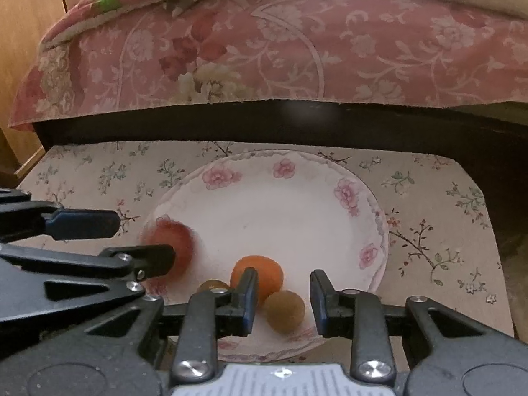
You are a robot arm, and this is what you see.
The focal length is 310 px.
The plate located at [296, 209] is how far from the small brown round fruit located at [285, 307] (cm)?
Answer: 10.4 cm.
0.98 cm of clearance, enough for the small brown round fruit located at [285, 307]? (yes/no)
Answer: No.
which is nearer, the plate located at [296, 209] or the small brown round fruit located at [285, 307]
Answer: The small brown round fruit.
